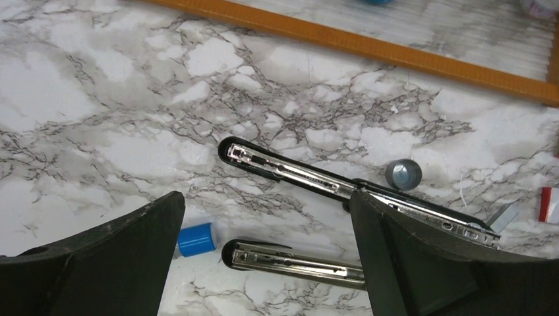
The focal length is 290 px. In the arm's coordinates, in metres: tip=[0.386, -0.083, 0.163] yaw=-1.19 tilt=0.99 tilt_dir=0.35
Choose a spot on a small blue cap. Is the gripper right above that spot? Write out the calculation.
Small blue cap: pixel (196, 243)
Spot straight below the gripper: (267, 196)
Offset right in the image ~ -0.065 m
Offset up in the image ~ -0.043 m
Image right, in the arm's axes = (cos(yaw), sin(yaw)) = (cos(-1.19), sin(-1.19)) = (0.372, -0.928)
Image up, in the arm's axes = (-sin(yaw), cos(yaw)) = (0.928, 0.372)
Move = offset right * image right + offset up * image up = -0.065 * (0.372, -0.928) + (-0.043) * (0.928, 0.372) = (-0.064, 0.044) m
Goal = tip + move = (0.386, -0.083) + (-0.064, 0.044) = (0.322, -0.039) m
Distance to move = sqrt((-0.064)**2 + 0.044**2) = 0.078 m
Lined up (within 0.02 m)? 0.078 >= 0.02, so no
